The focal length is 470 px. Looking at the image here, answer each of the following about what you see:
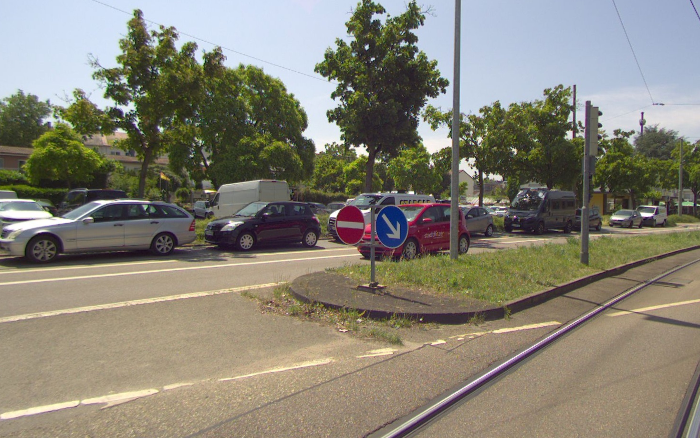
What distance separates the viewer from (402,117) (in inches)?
832

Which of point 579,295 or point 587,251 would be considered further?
point 587,251

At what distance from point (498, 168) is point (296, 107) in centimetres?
2171

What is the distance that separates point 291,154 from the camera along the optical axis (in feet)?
131

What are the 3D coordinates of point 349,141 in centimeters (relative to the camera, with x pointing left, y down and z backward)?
(4, -335, -2091)

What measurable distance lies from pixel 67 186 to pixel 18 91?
57.2 meters

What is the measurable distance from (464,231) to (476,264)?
4.75 m

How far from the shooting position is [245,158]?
3761 cm

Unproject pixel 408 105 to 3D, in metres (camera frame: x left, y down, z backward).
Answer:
(-2.62, -4.85, -20.63)

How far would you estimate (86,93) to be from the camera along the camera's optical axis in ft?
42.9

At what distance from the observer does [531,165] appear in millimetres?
34611

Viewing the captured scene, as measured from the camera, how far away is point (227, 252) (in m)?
13.6

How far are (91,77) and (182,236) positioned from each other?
5761 millimetres

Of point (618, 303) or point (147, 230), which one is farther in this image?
point (147, 230)

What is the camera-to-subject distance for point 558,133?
31.9m

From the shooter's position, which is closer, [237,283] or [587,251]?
[237,283]

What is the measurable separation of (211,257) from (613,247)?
11843mm

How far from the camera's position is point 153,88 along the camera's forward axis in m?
13.9

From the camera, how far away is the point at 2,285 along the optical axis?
26.2 ft

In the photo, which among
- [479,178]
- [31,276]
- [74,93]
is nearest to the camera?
[31,276]

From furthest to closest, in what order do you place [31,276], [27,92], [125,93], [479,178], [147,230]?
[27,92], [479,178], [125,93], [147,230], [31,276]

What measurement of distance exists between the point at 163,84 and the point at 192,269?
246 inches

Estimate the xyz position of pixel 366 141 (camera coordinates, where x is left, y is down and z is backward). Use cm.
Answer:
(-75, -333, -2092)
